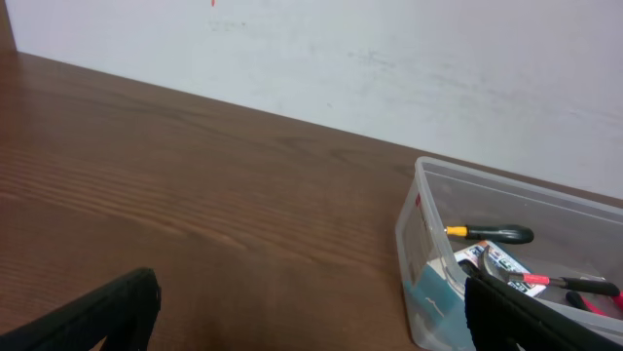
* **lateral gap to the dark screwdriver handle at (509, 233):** Right by 23.5 centimeters
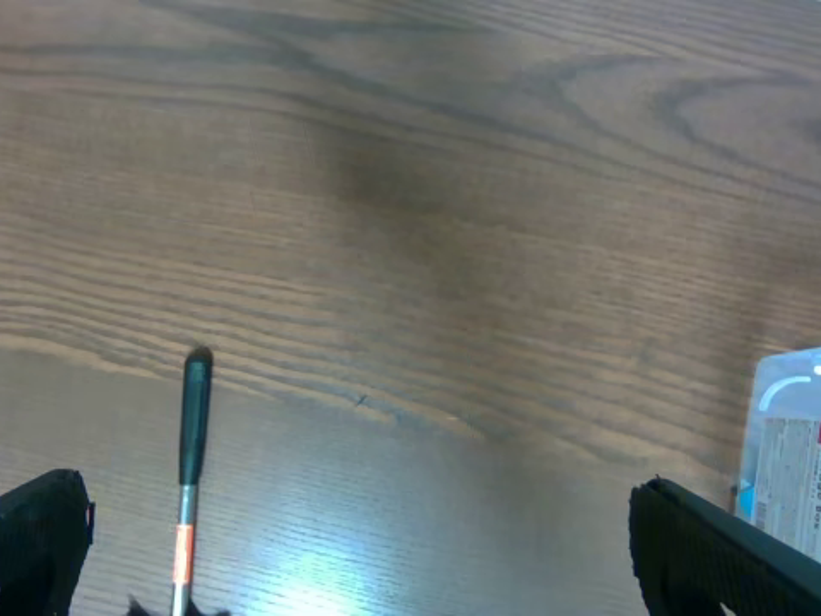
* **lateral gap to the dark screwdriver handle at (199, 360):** Left by 10.7 centimeters
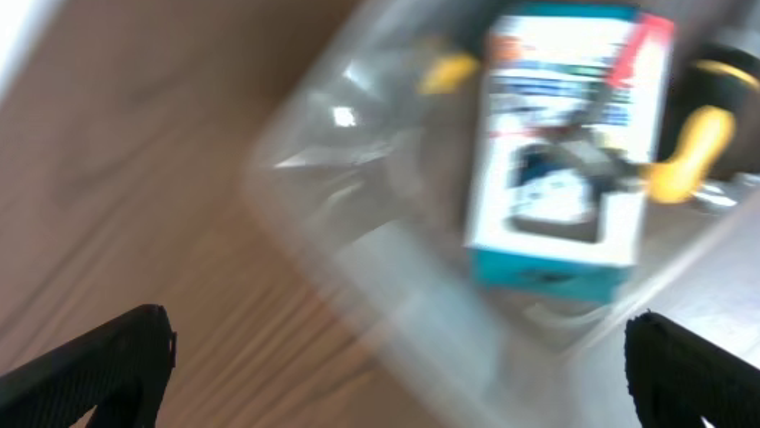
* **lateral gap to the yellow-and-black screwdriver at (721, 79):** Right by 16.4 centimeters
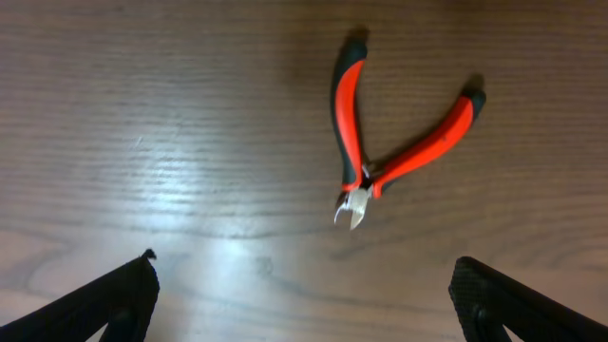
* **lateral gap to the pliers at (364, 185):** Right by 3.8 centimeters
